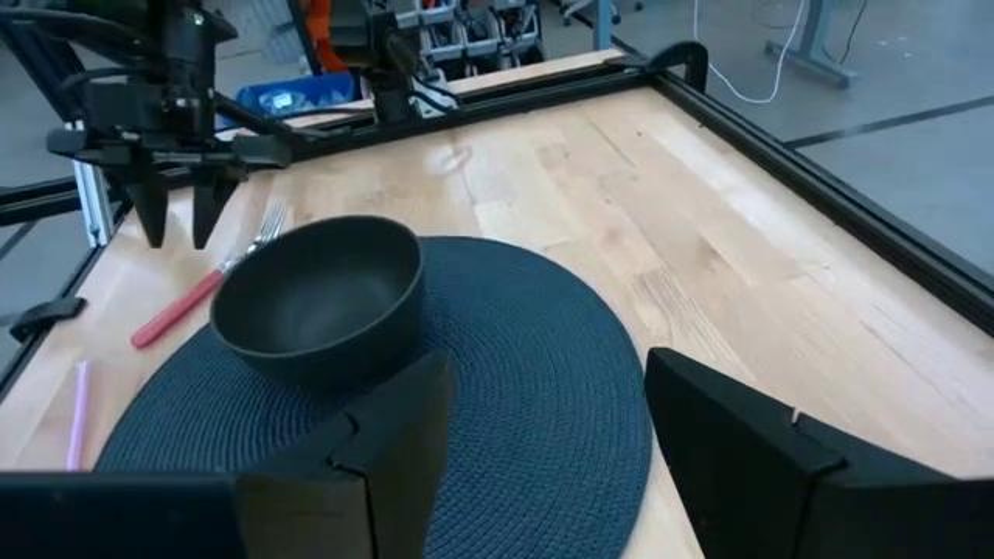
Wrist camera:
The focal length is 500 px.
[request] If someone looks at this photo as it is, which side, right or left, should they search for the bowl at (316, 309)?
[reply] left
[request] As a diptych made by cutting this image in two, which panel omits the bowl at (316, 309), right or left?
[reply] right
